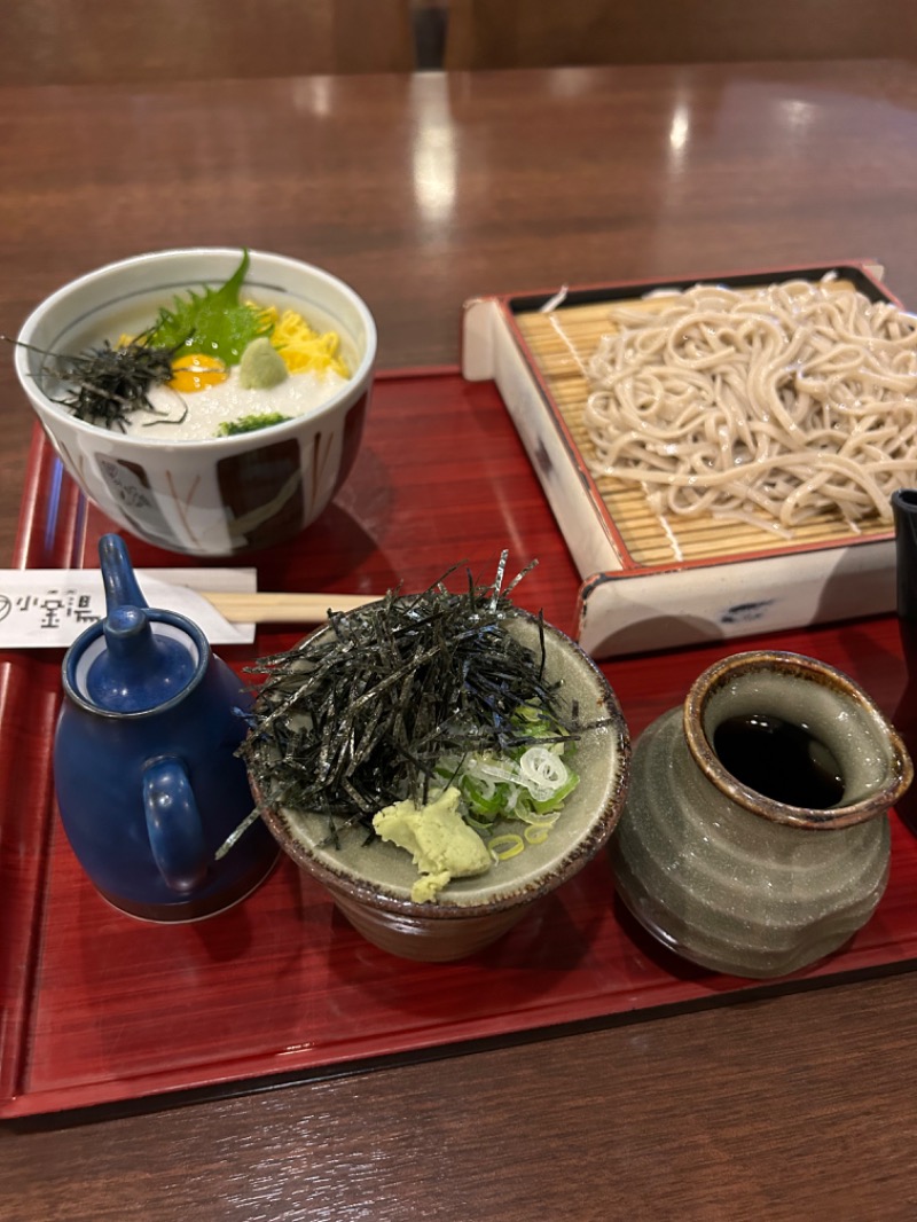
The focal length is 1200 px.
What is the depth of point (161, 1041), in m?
0.353
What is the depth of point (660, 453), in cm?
51.4
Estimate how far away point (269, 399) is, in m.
0.455
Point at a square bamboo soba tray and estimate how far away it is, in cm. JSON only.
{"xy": [620, 518], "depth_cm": 49.2}
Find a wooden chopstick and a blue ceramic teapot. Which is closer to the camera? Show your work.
Wooden chopstick: at (284, 606), depth ≈ 44.8 cm
Blue ceramic teapot: at (153, 761), depth ≈ 33.6 cm
Depths: 33.6 < 44.8
Answer: blue ceramic teapot
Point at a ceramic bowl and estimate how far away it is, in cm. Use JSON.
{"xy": [510, 878], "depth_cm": 32.0}
